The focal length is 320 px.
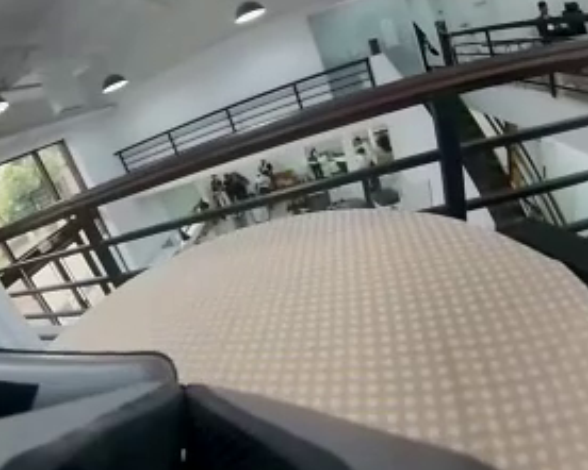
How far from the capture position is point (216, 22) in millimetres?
7203

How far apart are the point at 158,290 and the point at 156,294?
0.025m

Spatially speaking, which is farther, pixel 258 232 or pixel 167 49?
pixel 167 49

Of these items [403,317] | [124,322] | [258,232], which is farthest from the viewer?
[258,232]

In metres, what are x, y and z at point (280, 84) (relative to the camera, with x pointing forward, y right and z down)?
(8.665, -0.217, -4.227)

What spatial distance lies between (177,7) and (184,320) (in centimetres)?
866.9

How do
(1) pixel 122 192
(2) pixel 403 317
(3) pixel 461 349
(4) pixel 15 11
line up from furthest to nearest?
(4) pixel 15 11 > (1) pixel 122 192 > (2) pixel 403 317 > (3) pixel 461 349

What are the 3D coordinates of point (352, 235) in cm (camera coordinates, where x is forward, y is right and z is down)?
(79.8, 14.0, 0.0)

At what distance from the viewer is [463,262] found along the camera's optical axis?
0.604 m

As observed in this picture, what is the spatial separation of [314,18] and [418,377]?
9.749 meters

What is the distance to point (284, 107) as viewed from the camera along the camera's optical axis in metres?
9.026

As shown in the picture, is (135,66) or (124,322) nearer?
(124,322)

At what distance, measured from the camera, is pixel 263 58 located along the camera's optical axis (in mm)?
8341

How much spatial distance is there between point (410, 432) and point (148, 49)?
30.848ft

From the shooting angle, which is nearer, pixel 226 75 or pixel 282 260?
pixel 282 260

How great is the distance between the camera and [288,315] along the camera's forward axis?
59.3cm

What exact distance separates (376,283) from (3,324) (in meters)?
2.283

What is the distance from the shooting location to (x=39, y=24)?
155.95 inches

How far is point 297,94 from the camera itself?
882.6 cm

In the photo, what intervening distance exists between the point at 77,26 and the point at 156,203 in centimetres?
507.3

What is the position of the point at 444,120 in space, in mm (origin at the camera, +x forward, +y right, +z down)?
(998, 481, -346)

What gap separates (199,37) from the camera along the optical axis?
24.112 feet

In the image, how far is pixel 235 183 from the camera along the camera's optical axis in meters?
9.022
